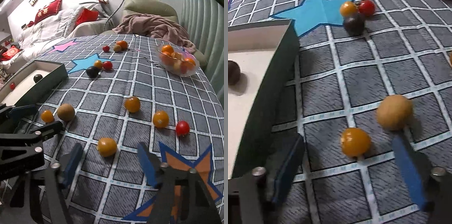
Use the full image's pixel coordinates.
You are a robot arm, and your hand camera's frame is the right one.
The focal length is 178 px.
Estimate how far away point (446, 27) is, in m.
0.200
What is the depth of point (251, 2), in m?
0.272
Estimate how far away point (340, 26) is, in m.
0.202
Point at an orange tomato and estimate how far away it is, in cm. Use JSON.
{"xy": [356, 142], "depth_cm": 11.1}
